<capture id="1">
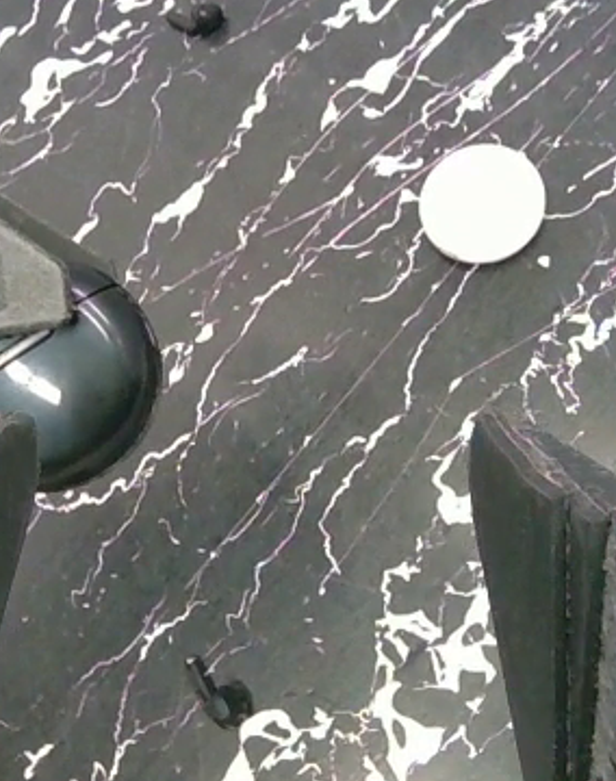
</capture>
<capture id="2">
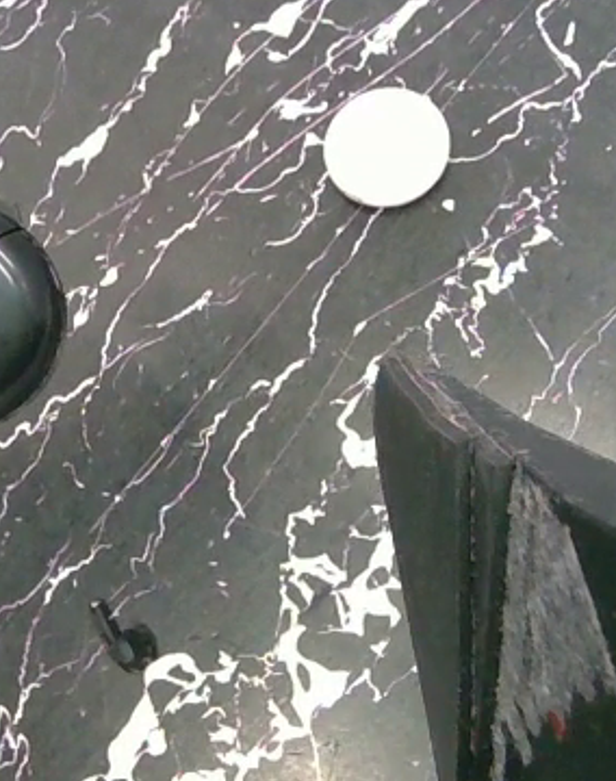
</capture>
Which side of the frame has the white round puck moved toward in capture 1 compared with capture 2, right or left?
right
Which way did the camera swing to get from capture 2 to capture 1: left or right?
left
